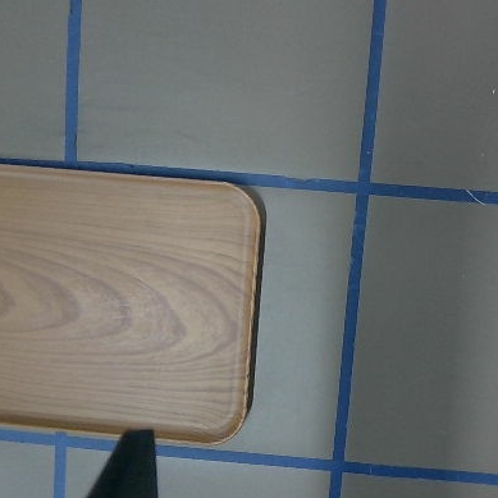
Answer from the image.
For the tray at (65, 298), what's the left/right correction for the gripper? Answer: 202 mm to the left
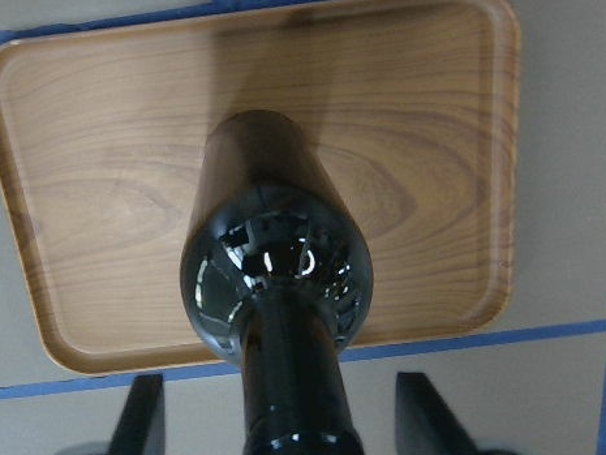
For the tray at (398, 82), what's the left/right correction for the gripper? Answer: 84 mm to the right
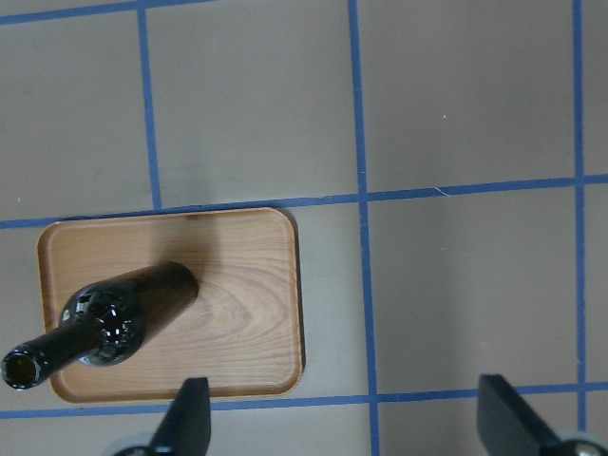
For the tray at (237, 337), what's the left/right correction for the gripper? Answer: 97 mm to the left
